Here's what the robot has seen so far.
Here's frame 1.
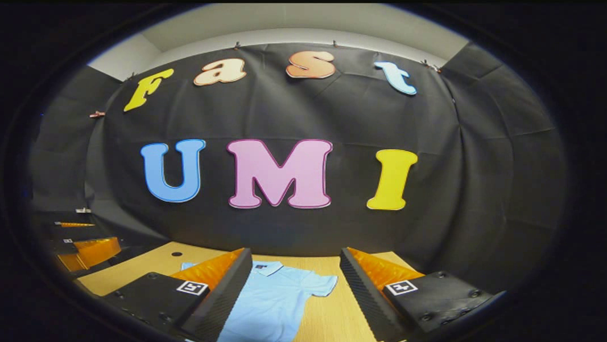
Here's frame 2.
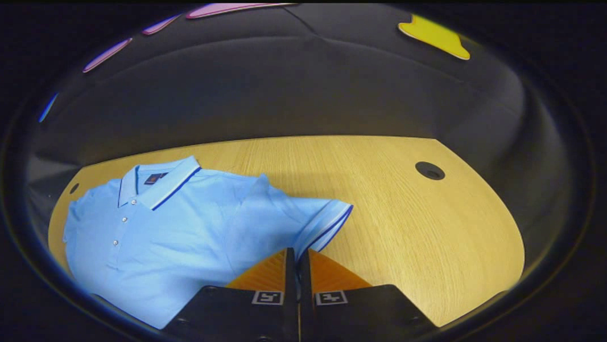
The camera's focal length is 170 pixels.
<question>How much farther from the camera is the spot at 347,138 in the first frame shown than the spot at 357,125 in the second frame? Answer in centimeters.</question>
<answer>24.2</answer>
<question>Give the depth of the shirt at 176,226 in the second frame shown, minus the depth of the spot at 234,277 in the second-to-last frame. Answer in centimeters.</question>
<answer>6.9</answer>
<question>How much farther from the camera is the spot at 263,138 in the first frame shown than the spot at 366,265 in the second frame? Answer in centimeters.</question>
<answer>45.0</answer>
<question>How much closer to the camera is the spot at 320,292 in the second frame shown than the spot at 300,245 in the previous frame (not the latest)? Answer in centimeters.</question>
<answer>57.8</answer>
